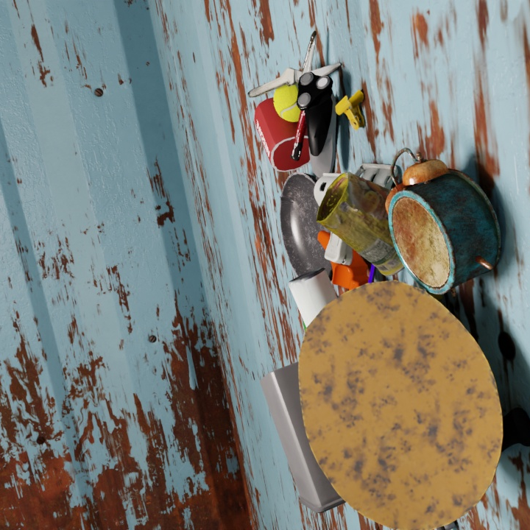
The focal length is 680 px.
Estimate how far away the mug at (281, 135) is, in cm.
116.1
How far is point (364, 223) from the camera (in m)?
0.740
